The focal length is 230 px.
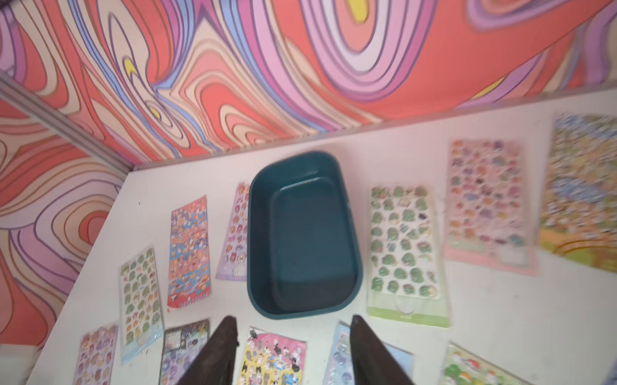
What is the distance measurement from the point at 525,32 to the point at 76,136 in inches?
38.42

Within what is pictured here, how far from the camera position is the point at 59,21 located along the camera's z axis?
39.0cm

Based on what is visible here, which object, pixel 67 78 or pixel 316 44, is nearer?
pixel 316 44

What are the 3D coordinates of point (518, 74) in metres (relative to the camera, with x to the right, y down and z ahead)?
(0.343, -0.181, 0.413)

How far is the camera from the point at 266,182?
0.455 meters

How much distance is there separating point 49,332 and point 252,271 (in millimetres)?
612

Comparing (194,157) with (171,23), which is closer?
(171,23)

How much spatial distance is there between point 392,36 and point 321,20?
0.372 ft

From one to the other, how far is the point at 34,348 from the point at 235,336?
2.583 ft

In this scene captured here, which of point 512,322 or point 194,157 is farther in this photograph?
point 194,157

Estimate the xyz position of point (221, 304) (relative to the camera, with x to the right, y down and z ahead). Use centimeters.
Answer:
(-15.8, 18.7, 39.8)

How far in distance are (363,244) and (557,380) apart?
0.237 m

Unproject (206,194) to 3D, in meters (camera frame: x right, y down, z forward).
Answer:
(-0.248, 0.006, 0.541)

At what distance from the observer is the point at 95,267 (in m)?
0.528

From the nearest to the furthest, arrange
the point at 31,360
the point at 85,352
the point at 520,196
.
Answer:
the point at 520,196 → the point at 85,352 → the point at 31,360

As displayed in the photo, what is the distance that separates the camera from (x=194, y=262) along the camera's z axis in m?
0.456

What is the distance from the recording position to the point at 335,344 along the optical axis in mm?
323

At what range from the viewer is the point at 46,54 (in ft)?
1.431

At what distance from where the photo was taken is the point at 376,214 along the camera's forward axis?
1.317 feet

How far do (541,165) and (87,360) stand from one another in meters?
0.852

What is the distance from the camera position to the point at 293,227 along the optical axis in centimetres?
43.3

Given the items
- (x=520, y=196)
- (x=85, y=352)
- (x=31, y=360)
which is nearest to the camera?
(x=520, y=196)

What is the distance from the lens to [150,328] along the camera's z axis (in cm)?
41.0
